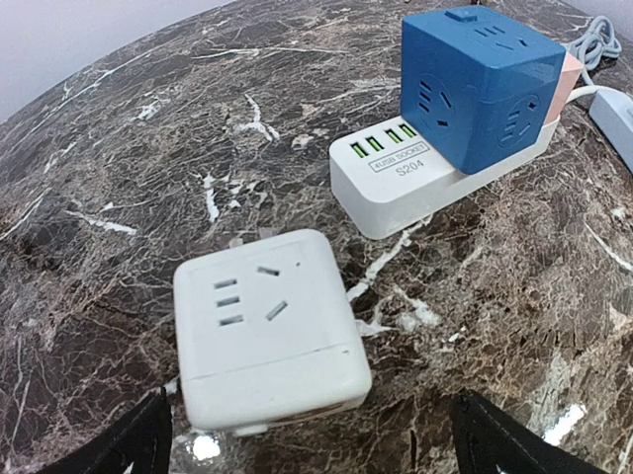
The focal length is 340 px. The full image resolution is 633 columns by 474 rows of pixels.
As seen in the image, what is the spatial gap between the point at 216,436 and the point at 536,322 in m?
0.159

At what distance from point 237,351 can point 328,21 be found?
0.371 meters

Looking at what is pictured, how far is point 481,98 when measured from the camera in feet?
0.370

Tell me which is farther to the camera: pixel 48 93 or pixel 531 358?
pixel 48 93

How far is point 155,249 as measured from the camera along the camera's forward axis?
0.612 feet

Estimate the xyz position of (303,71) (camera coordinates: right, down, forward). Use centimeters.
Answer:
(-0.4, -14.5, 27.0)

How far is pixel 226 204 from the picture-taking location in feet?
0.648

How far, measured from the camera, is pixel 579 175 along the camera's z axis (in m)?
0.180

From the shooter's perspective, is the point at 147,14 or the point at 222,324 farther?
the point at 147,14

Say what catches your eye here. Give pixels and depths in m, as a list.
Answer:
- white cube socket adapter (262, 331): 0.094 m
- blue cube (480, 84): 0.109 m
- white rectangular power strip (391, 183): 0.153 m

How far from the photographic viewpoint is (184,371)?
0.091m

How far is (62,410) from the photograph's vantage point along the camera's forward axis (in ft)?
0.449

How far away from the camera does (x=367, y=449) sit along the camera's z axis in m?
0.120

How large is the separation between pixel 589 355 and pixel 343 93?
0.240 m

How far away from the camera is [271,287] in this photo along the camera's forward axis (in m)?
0.102

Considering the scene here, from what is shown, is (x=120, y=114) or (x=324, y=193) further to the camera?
(x=120, y=114)

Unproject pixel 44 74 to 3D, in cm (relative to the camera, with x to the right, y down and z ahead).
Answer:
(-41.2, -25.6, 37.4)

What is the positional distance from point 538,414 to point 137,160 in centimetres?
29.8
